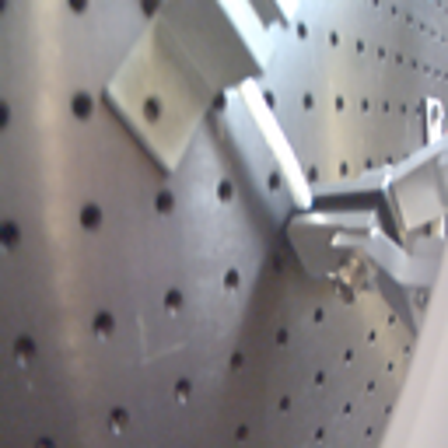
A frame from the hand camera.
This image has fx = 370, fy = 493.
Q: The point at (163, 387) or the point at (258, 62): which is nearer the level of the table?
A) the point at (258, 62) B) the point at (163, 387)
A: B
